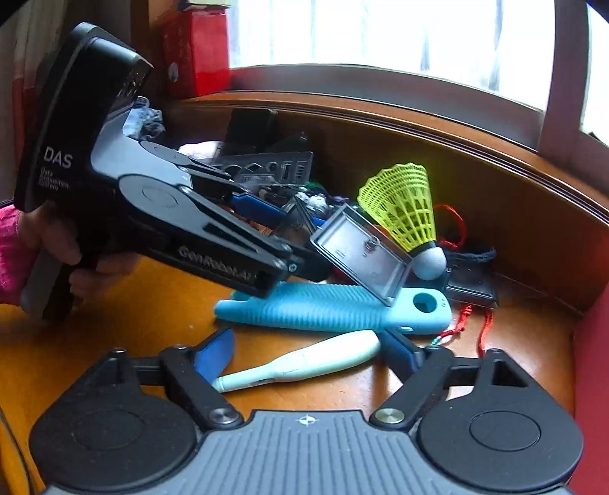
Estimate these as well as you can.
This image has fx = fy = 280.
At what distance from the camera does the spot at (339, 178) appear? 286 mm.
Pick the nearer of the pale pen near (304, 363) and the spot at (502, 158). The pale pen near (304, 363).
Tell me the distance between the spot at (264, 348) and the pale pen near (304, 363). 32 mm.
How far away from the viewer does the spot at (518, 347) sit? 153 mm.
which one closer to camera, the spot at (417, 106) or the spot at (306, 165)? The spot at (306, 165).
